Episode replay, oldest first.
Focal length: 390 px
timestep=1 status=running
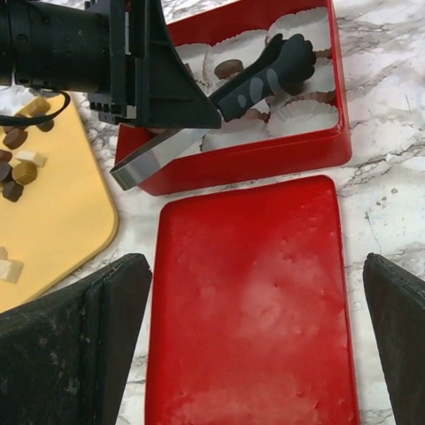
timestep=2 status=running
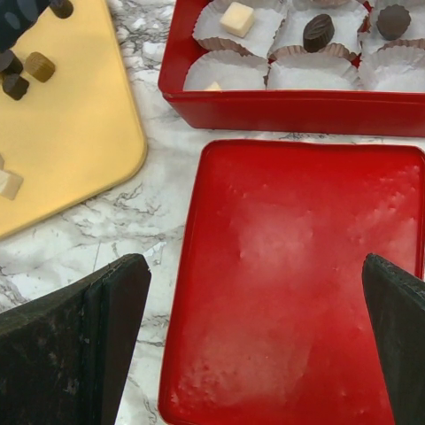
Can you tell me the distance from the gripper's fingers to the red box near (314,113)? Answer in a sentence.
It's 19.9 centimetres.

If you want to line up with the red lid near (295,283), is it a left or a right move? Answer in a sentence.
It's right for the red lid near (295,283).

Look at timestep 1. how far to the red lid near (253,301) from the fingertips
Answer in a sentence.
That's about 23.6 centimetres.

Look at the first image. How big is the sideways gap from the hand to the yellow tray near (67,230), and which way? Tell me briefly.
Estimate: 25.0 centimetres left.

